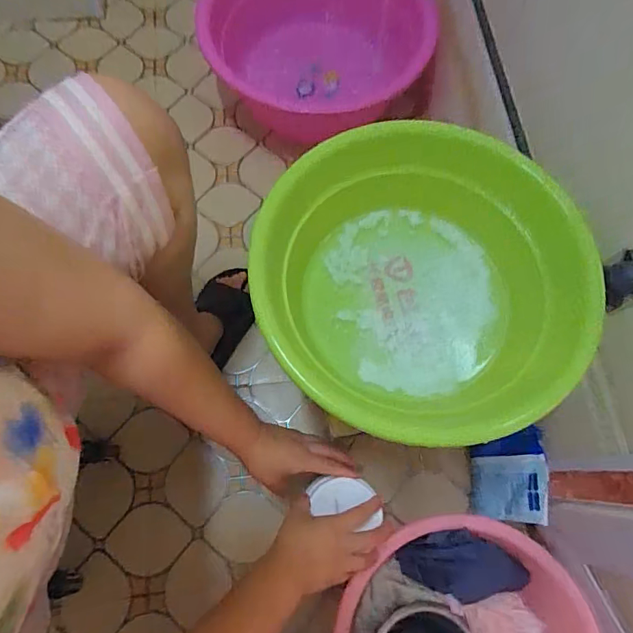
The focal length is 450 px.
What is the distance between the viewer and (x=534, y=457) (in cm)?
64.3

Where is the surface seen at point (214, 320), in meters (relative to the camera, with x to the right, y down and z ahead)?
(-0.168, 0.006, 0.744)

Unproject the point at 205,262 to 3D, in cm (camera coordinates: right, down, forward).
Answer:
(-21.0, -10.3, 85.7)

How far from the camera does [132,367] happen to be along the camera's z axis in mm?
393

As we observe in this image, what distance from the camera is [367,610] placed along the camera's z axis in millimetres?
609

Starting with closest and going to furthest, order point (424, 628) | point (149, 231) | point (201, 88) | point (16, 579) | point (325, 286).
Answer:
point (16, 579) < point (149, 231) < point (325, 286) < point (424, 628) < point (201, 88)

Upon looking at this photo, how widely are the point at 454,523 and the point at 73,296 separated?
0.541 metres

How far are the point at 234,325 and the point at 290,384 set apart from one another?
145 millimetres

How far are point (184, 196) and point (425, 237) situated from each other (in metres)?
0.298

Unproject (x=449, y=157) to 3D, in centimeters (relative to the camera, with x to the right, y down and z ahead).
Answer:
(14.7, -17.6, 50.2)

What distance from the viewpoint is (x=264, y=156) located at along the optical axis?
0.953 metres

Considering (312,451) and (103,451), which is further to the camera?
(103,451)

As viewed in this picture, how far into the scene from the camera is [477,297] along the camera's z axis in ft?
1.779

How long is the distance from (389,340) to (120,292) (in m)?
0.295

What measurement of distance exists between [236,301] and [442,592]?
54.0 cm

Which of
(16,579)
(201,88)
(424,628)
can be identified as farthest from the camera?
(201,88)

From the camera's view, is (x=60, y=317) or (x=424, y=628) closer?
(x=60, y=317)

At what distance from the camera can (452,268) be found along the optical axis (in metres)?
0.561

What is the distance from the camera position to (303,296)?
564mm

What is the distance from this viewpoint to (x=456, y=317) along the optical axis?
0.536m

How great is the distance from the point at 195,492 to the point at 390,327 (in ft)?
1.392

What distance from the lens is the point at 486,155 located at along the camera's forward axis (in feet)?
1.605
